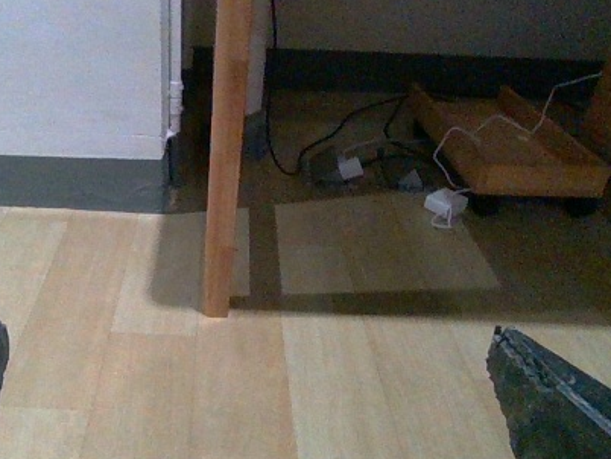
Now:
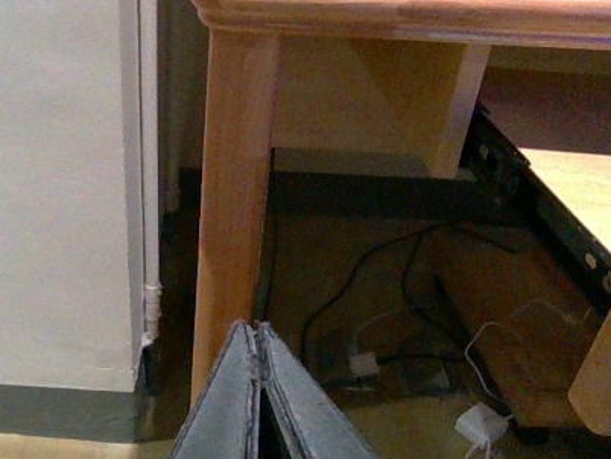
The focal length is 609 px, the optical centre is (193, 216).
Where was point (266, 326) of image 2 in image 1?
on the gripper
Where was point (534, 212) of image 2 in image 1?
moved
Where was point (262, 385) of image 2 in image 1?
on the gripper
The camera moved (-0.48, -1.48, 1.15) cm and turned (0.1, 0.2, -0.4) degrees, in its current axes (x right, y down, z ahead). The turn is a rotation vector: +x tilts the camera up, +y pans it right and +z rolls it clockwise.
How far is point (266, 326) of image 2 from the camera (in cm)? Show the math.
Same point in image 1: it moves with the camera, so can't triangulate
Depth by eye ≈ 9.8 cm
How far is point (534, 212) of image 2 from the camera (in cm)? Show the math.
Same point in image 1: it moved, so can't triangulate
Depth by eye ≈ 29.2 cm
